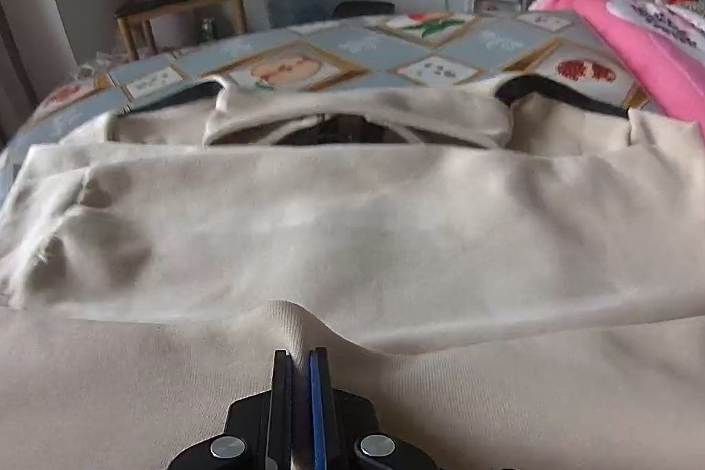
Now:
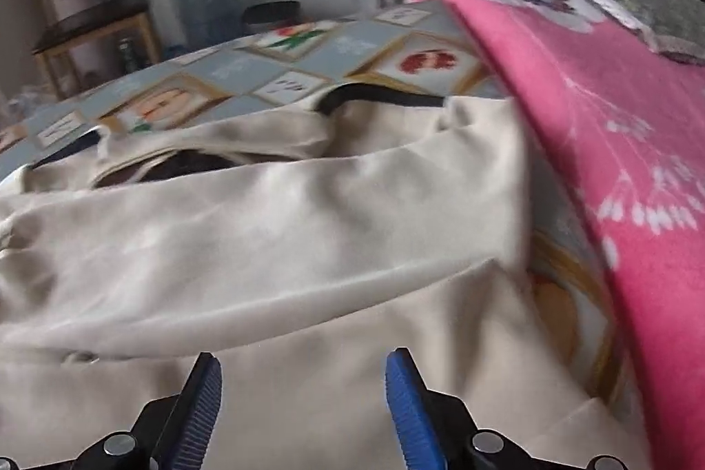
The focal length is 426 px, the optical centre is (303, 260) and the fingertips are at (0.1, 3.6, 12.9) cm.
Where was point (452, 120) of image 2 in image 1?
[639, 135]
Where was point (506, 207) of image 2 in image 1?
out of view
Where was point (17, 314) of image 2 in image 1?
[91, 292]
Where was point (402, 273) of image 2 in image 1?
[641, 302]
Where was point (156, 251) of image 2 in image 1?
[308, 234]
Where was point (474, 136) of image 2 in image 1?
[665, 156]
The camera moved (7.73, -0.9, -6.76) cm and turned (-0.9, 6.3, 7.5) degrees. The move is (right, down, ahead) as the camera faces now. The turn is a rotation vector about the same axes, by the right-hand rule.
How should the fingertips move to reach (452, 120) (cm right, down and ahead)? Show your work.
In image 1: (639, 135)
Lens distortion: too large to triangulate
Estimated depth ≈ 30.5 cm
Right of the camera ≈ 11.7 cm
Down from the camera ≈ -11.0 cm
Offset = (right, down, depth) - fingertips = (11.7, -11.0, 30.5) - (0.1, 3.6, 12.9) = (11.6, -14.6, 17.6) cm
Between the fingers? no
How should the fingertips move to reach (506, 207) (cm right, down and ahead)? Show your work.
In image 1: out of view, so can't triangulate
Estimated depth ≈ 23.9 cm
Right of the camera ≈ 12.5 cm
Down from the camera ≈ -3.3 cm
Offset = (right, down, depth) - fingertips = (12.5, -3.3, 23.9) - (0.1, 3.6, 12.9) = (12.4, -6.9, 11.0) cm
Between the fingers? no
